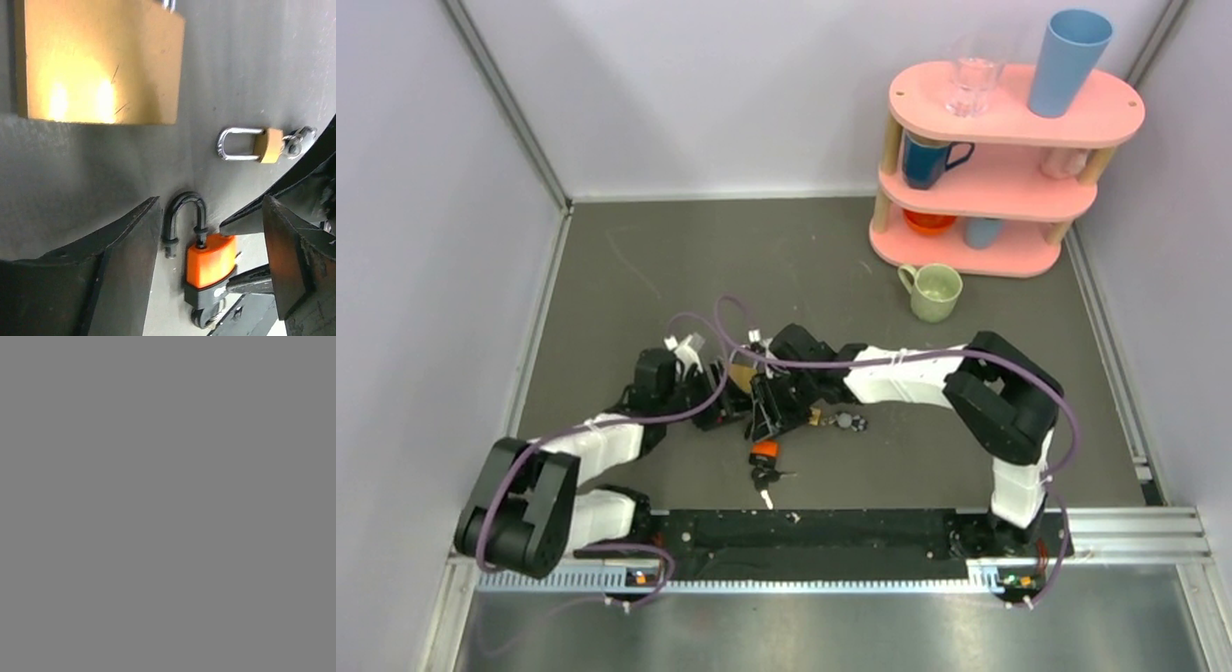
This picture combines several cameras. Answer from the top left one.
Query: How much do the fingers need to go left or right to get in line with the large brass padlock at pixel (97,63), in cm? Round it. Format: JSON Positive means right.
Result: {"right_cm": -4}
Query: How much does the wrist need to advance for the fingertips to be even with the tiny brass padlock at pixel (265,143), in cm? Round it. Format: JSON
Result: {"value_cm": 8}
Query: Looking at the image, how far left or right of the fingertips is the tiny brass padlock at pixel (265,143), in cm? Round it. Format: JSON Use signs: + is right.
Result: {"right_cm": 4}
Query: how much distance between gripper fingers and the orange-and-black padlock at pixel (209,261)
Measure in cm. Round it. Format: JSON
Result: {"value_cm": 6}
